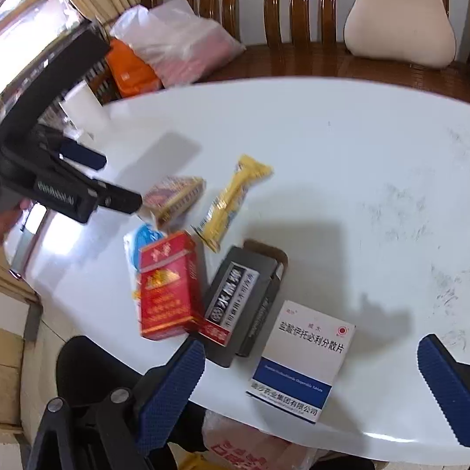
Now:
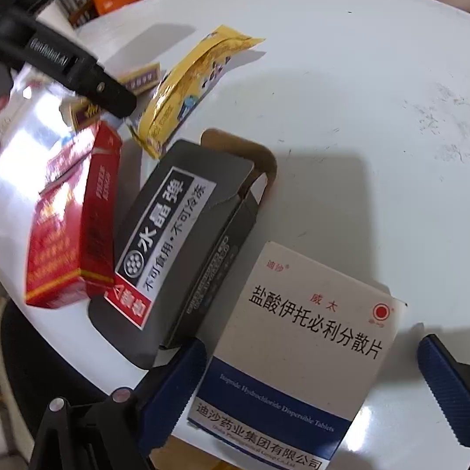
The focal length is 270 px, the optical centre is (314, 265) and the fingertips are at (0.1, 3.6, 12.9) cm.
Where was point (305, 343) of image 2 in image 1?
[306, 346]
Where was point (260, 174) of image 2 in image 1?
[279, 264]
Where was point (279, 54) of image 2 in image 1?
[283, 174]
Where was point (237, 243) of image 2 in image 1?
[271, 300]
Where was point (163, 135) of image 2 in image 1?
[218, 237]
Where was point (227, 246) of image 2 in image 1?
[267, 303]
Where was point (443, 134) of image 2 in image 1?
[387, 223]
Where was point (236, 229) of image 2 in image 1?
[270, 294]
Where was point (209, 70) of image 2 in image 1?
[241, 193]
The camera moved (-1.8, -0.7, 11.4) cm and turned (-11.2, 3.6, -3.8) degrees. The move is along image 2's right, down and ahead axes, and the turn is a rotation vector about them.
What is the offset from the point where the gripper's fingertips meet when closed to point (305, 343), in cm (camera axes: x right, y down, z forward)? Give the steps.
Match in image 1: (306, 346)
Lens distortion: small
Without the rotation = (306, 346) rotated by (11.2, -3.6, 3.8) degrees = (286, 290)
Parallax in y = 290 - 343 = -53 px
Pixels from centre = 290 - 265 = 25 px
Depth = (focal length * move down - pixels from centre * move ahead) / parallax = (270 * (-0.7) - 25 * 11.4) / (-53) = (-189 - 285) / (-53) = -474 / (-53) = 8.9 cm
Right of the camera = (x - centre x) * depth / focal length = (305 - 314) * 8.9 / 270 = -0.3 cm
Down from the camera = (y - centre y) * depth / focal length = (343 - 265) * 8.9 / 270 = 2.6 cm
From the fingertips = (right, down, depth) - fingertips = (-0.3, 2.6, 8.9) - (0.1, 3.6, 12.9) = (-0.4, -1.0, -4.0) cm
Would closing now pinch that exact spot? no
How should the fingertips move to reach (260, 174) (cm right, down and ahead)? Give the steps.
Match in image 1: (279, 264)
Lens distortion: too large to triangulate
Depth by eye: about 11.3 cm
Right of the camera: about -2.4 cm
Down from the camera: about -4.0 cm
From the fingertips = (right, down, depth) - fingertips = (-2.4, -4.0, 11.3) - (0.1, 3.6, 12.9) = (-2.5, -7.6, -1.6) cm
Would closing now pinch that exact spot? no
